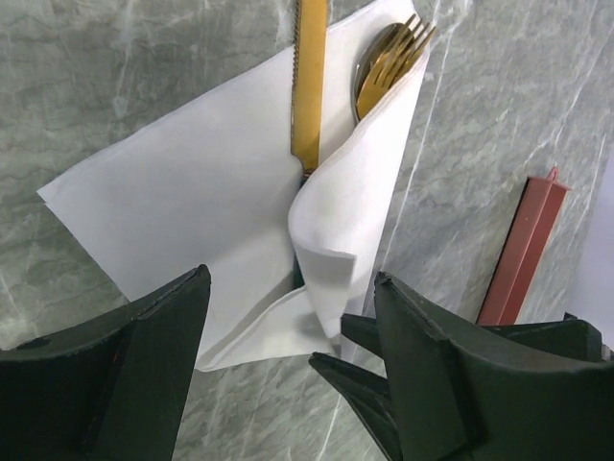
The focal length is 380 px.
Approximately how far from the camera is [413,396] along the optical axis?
0.324 feet

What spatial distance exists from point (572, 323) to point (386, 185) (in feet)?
0.35

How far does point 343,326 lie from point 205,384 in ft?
0.27

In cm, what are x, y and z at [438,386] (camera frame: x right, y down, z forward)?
(2.8, 3.3, 8.0)

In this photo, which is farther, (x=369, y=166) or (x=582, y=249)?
(x=582, y=249)

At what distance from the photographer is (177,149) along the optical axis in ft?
0.51

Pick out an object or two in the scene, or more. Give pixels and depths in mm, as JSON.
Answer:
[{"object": "utensils", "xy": [309, 86], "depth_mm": 181}, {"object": "tray", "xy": [527, 245], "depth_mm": 356}, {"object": "paper napkin", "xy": [202, 192], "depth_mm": 169}]

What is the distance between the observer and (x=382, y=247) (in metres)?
0.26

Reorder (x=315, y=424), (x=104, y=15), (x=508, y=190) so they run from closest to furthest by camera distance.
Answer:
(x=104, y=15)
(x=315, y=424)
(x=508, y=190)

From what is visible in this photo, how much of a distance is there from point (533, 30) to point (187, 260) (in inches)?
12.37

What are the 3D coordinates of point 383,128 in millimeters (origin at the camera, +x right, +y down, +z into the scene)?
(40, -54, 192)

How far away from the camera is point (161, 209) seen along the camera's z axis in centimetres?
16.0

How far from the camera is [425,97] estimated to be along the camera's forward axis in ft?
0.79

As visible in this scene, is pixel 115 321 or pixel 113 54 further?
pixel 113 54

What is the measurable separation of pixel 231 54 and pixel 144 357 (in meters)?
0.12

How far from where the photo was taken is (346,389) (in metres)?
0.19

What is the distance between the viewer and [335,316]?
203 mm

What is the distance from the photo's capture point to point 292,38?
0.566 feet
